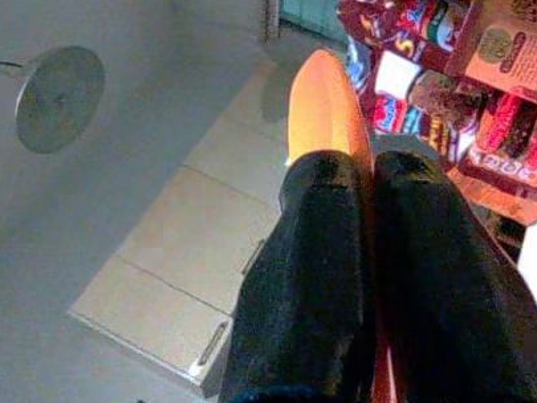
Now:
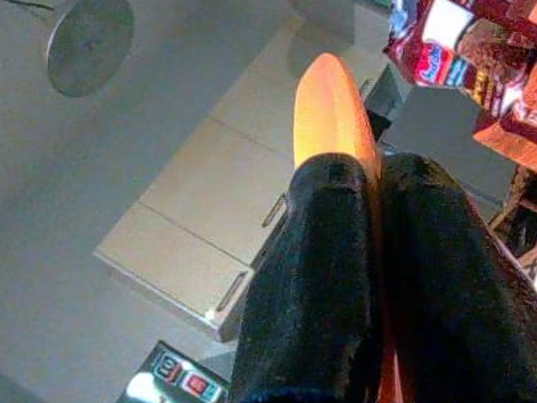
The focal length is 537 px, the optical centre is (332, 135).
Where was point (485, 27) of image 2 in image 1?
[433, 78]
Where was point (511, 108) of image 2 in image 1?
[466, 153]
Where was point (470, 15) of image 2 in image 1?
[417, 67]
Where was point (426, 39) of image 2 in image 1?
[378, 90]
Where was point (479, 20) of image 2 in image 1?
[427, 72]
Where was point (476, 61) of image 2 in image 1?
[429, 110]
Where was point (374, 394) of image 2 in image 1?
on the gripper
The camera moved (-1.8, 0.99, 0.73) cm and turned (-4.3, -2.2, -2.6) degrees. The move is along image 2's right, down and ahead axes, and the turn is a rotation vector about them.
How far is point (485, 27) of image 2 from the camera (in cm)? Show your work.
Match in image 1: (433, 78)
Lens distortion: small
Without the rotation = (433, 78) rotated by (4.3, 2.2, 2.6) degrees = (459, 41)
Parallax in x = 459 - 485 = -26 px
Pixels from centre = 459 - 332 = 127 px
Depth = (focal length × move right - pixels from centre × move ahead) / parallax = (537 × (-1.8) - 127 × 0.73) / (-26) = (-966.6 - 92.71) / (-26) = -1059.31 / (-26) = 40.7 cm
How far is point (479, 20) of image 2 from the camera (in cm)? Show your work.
Match in image 1: (427, 72)
Lens distortion: small
Without the rotation = (427, 72) rotated by (4.3, 2.2, 2.6) degrees = (453, 35)
Parallax in x = 453 - 479 = -26 px
Pixels from centre = 453 - 332 = 121 px
Depth = (focal length × move right - pixels from centre × move ahead) / parallax = (537 × (-1.8) - 121 × 0.73) / (-26) = (-966.6 - 88.33) / (-26) = -1054.93 / (-26) = 40.6 cm
